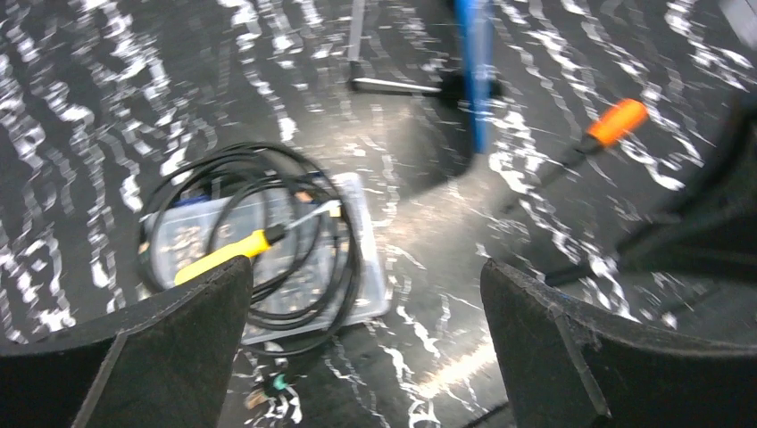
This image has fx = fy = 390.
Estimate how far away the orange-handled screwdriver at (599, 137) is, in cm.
40.2
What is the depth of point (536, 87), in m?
0.432
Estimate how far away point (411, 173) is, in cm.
40.8
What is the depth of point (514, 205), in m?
0.400
